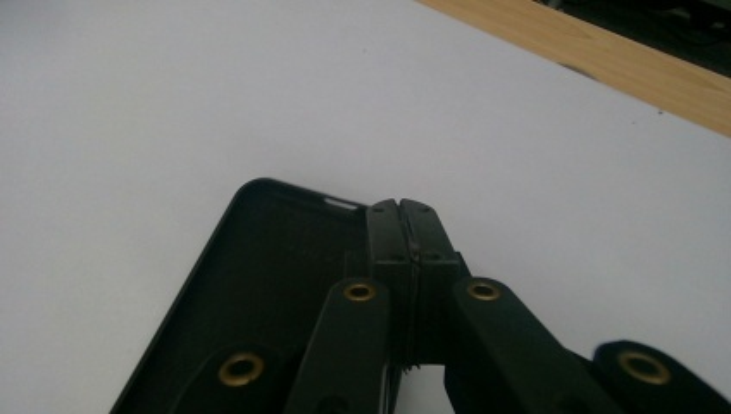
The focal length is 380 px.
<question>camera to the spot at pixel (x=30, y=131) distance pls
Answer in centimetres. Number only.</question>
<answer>16.7</answer>
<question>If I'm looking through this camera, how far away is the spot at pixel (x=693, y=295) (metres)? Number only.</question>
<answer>0.153</answer>
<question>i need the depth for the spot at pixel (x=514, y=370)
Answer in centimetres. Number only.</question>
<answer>5.3</answer>
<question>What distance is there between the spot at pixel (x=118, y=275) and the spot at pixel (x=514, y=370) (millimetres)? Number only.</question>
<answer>141</answer>
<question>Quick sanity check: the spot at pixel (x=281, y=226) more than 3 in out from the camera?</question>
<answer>Yep.</answer>
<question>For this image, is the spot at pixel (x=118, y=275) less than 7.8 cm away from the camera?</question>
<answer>Nope.</answer>
